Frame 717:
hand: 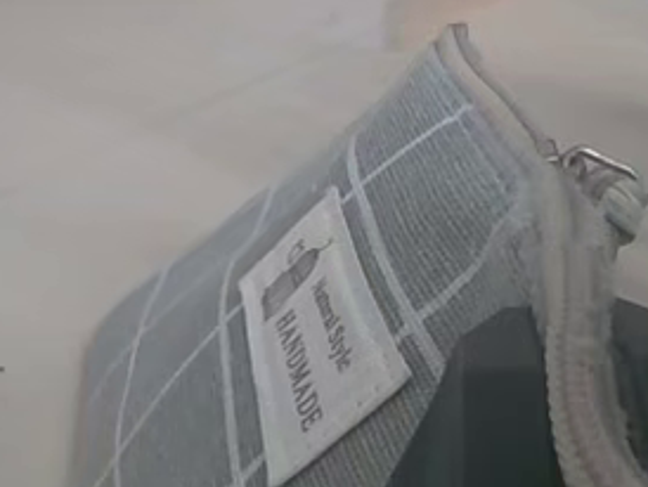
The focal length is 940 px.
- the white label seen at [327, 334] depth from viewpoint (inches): 5.3
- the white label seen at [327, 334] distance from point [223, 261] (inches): 2.4
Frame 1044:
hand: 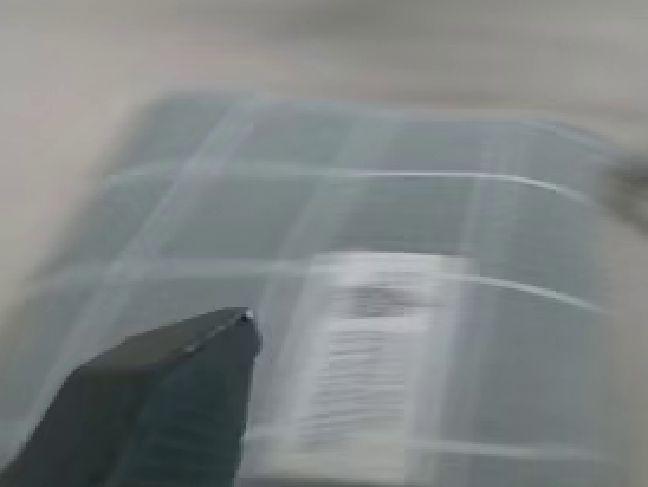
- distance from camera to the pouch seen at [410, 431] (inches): 6.9
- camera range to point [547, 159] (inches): 10.1
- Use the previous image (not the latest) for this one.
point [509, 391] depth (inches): 2.8
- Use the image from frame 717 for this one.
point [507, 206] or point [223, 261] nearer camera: point [507, 206]
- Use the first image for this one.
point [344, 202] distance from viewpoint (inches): 6.2
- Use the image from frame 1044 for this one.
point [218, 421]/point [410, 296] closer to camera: point [218, 421]
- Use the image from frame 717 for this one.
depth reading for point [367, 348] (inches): 4.9
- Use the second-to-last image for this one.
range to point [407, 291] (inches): 4.9
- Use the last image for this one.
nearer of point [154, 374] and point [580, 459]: point [154, 374]
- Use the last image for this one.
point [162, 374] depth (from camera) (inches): 3.1
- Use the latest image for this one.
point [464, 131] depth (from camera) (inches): 10.7
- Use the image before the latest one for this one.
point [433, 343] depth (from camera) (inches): 4.4
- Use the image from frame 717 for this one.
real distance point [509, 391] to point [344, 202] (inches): 3.5
